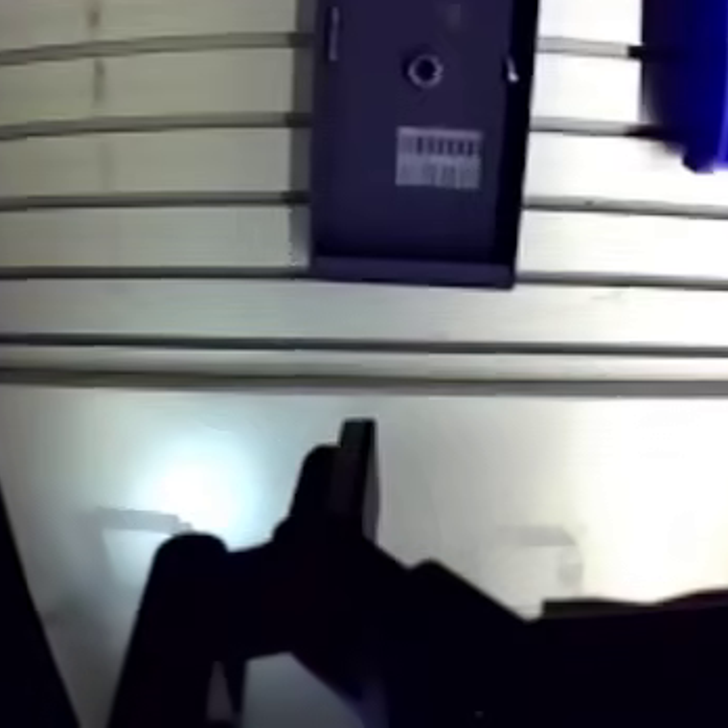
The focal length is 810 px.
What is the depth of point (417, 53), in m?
0.452
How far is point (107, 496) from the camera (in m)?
0.563
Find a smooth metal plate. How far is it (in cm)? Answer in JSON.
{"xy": [597, 446], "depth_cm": 55.5}
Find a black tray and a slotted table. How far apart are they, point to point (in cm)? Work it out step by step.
Black tray: at (421, 216), depth ~ 49.1 cm
Slotted table: at (178, 319), depth ~ 52.1 cm
Gap in the image plane ~ 17.5 cm
Depth gap = 52.1 - 49.1 = 3.0 cm
Total distance = sqrt(gap in the image plane**2 + depth gap**2) = sqrt(17.5**2 + 3.0**2) = 17.8 cm
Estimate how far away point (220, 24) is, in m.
0.446
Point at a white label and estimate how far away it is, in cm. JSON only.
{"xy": [440, 157], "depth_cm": 47.8}
